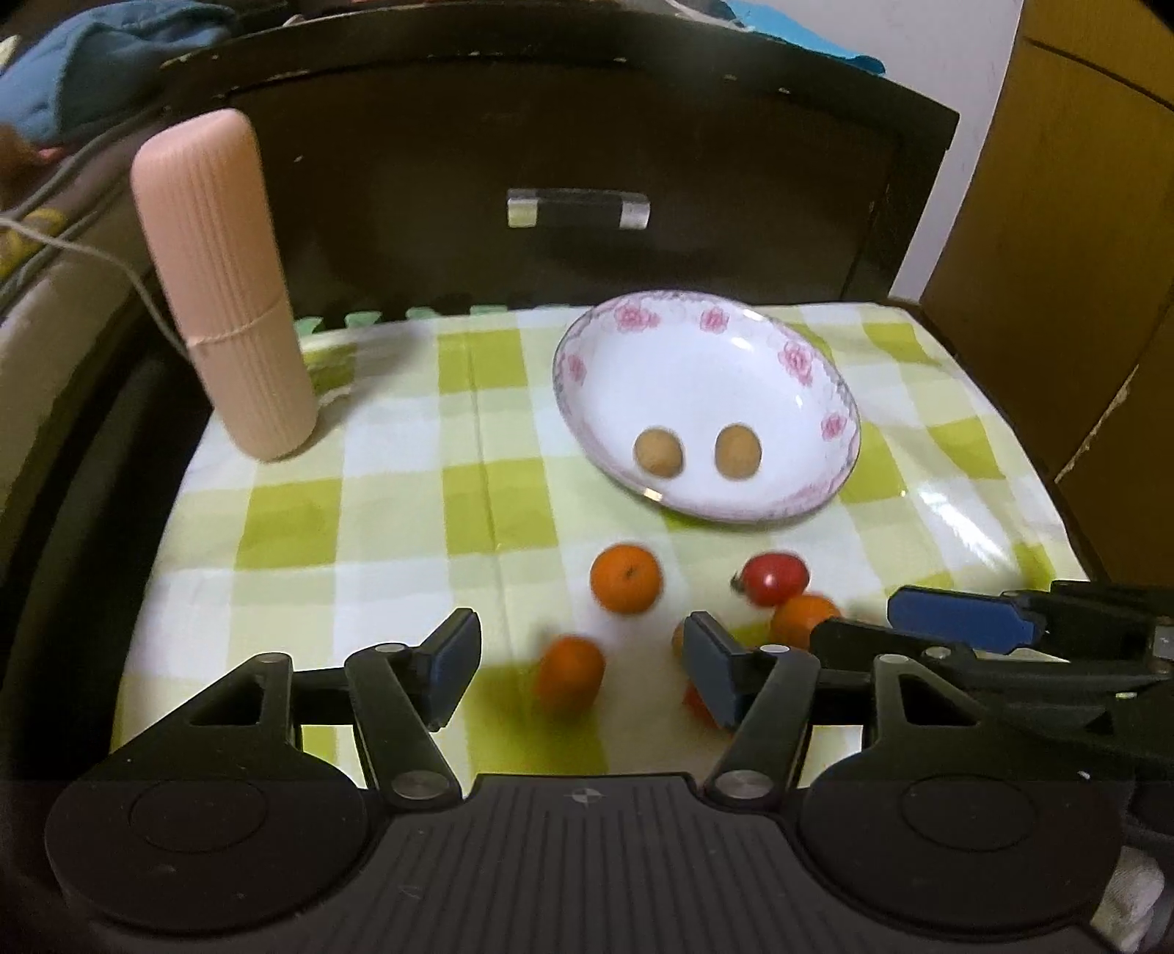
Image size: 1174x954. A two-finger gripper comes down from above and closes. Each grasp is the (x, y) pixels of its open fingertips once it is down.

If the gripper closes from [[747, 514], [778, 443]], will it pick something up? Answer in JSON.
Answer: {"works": false, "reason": "slips"}

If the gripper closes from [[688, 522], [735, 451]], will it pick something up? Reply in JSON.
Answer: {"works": false, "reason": "finger_hits_object"}

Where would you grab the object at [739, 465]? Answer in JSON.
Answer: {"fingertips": [[696, 443], [773, 478]]}

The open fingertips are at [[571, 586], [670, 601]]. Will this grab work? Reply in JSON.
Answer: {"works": true}

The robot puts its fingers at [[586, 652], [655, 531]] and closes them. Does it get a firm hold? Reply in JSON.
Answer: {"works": false, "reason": "blocked"}

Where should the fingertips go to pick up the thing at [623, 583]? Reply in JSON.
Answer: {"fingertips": [[566, 570], [675, 611]]}

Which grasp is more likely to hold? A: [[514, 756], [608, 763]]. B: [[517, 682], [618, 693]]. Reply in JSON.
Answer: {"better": "B", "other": "misses"}

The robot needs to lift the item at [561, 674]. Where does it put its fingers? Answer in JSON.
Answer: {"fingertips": [[514, 668], [620, 699]]}

